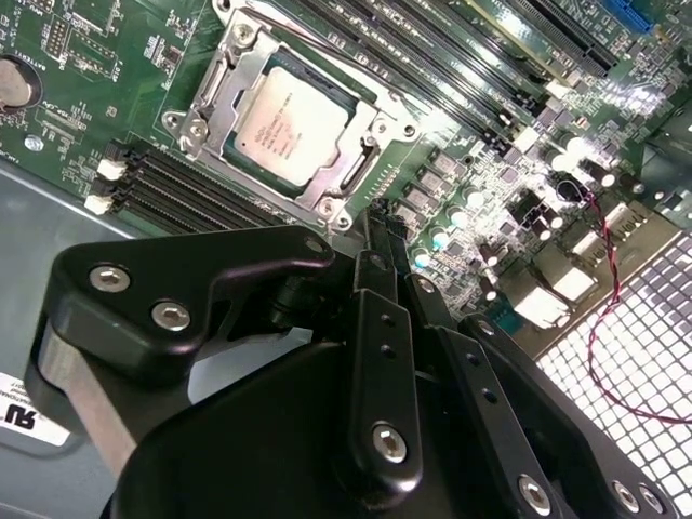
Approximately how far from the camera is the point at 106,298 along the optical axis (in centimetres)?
6.8

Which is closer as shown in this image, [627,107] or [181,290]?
[181,290]

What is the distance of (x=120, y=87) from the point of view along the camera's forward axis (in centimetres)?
19.0

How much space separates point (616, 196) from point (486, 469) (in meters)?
0.183

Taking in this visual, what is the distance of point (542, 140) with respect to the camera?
19.7 centimetres

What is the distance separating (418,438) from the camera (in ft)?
0.220

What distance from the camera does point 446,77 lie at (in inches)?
7.22

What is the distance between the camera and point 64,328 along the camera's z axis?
0.223ft

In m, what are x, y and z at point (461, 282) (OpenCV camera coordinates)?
(0.065, 0.014, 0.239)

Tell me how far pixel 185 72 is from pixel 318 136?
0.064 m

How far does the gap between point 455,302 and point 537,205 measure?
0.235 feet

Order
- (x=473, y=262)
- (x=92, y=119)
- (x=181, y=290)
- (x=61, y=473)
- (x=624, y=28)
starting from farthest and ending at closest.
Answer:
(x=473, y=262)
(x=92, y=119)
(x=624, y=28)
(x=61, y=473)
(x=181, y=290)

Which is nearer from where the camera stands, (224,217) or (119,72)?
(119,72)

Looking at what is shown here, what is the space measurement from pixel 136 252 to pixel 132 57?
145mm

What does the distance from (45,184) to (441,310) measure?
8.11 inches

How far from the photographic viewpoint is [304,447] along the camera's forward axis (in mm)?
65

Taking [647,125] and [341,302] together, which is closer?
[341,302]

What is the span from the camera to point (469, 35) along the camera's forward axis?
0.575ft

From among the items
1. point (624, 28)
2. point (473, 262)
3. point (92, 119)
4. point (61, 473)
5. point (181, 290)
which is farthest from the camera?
point (473, 262)

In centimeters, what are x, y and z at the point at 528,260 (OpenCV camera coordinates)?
(9.9, 0.1, 22.9)

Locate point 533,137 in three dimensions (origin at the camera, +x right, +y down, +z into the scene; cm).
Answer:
(8.1, -5.2, 18.3)

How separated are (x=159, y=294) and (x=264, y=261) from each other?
0.090 feet

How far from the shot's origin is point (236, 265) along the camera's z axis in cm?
9.0
